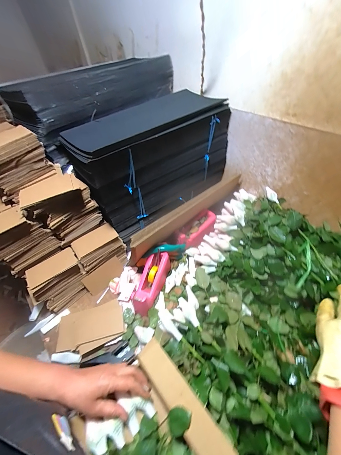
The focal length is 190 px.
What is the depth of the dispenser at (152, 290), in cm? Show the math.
Endpoints: (166, 252), (140, 315)
Real size: about 22.8 cm
Size in pixels = sqrt((166 - 140)^2 + (315 - 252)^2) = 68 px
Distance from the camera = focal length * real size / size in pixels = 190 * 22.8 / 68 = 63.7 cm
